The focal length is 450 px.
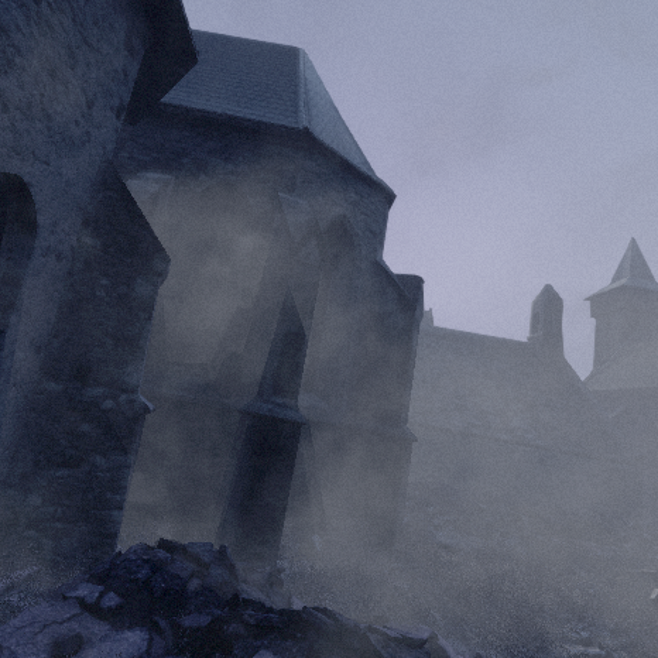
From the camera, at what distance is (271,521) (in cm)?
622

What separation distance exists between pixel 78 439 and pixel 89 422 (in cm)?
22

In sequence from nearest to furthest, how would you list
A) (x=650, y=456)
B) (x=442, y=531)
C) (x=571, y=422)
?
(x=442, y=531) < (x=571, y=422) < (x=650, y=456)

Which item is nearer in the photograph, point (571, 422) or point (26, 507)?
point (26, 507)

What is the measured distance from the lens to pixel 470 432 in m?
22.0

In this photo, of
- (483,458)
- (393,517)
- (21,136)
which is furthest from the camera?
(483,458)

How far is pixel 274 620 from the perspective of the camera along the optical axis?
3.85 m

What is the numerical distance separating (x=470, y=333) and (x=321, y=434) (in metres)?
23.2

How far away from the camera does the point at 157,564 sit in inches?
183

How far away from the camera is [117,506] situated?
17.2 feet

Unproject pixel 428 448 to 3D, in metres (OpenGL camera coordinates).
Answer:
(4.52, -5.45, -21.88)

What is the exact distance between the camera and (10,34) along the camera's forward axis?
3.54 meters

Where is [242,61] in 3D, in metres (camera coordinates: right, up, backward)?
(-2.21, 6.77, -10.80)

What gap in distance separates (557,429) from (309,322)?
20592 millimetres

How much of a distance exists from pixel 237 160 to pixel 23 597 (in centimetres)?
726

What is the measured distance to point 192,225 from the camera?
8283 mm

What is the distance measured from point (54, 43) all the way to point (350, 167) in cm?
606

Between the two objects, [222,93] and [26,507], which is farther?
[222,93]

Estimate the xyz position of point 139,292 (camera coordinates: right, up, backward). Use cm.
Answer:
(-241, 47, -553)

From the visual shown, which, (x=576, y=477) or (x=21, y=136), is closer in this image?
(x=21, y=136)

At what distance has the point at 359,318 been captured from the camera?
9437 mm

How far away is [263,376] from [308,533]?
10.4 feet

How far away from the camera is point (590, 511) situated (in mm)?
22043
